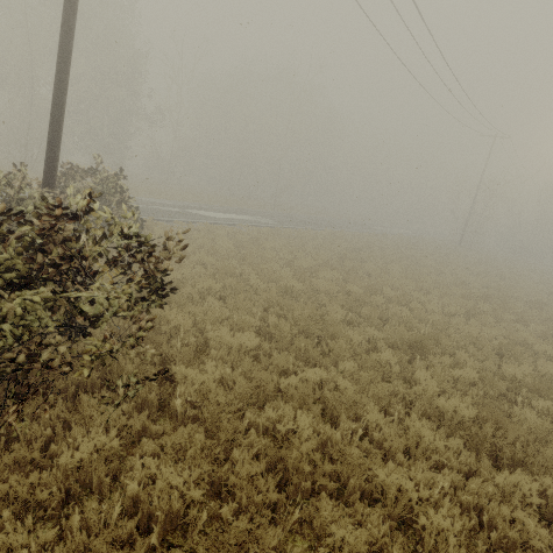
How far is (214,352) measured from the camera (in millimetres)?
6954

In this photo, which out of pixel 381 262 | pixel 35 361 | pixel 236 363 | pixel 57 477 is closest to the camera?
pixel 57 477

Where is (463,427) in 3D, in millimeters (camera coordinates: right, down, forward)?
(3249, 2622, 6317)

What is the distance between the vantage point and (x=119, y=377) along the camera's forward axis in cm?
575

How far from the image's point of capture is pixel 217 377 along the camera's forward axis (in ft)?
19.8

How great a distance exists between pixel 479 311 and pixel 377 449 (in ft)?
36.7

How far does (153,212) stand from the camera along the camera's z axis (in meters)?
20.5

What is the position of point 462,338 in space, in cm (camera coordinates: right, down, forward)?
(553, 184, 1083)

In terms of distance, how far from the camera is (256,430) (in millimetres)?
5583

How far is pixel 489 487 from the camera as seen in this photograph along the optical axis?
195 inches

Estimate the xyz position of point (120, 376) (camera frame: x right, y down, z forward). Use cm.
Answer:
(-226, 146, 552)

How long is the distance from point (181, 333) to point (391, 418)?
4246 millimetres

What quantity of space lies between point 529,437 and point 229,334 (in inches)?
209

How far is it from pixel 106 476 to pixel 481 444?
17.8ft

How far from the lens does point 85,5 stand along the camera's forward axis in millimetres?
28942

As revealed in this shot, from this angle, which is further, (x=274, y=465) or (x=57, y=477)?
(x=274, y=465)

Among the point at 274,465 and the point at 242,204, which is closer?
the point at 274,465

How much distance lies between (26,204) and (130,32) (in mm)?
34550

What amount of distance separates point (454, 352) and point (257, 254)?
8648mm

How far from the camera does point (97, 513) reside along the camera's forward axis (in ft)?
12.1

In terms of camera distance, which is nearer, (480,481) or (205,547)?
(205,547)

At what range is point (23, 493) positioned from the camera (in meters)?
3.45

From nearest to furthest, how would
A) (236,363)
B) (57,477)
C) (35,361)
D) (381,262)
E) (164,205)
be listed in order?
(57,477) < (35,361) < (236,363) < (381,262) < (164,205)
